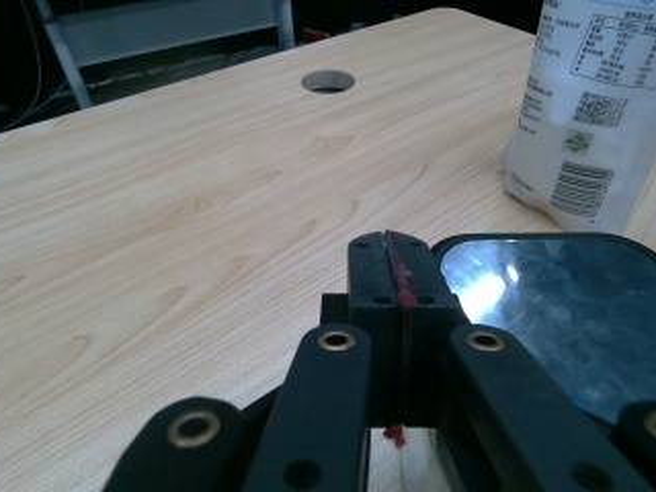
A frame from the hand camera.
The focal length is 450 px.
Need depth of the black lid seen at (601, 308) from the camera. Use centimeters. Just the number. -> 9.6
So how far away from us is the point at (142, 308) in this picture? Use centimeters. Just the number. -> 22.8
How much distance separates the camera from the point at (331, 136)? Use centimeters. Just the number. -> 34.1
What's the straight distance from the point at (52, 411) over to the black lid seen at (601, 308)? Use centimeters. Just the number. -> 20.9
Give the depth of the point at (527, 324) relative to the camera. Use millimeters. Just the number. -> 96
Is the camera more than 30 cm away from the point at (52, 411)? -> No
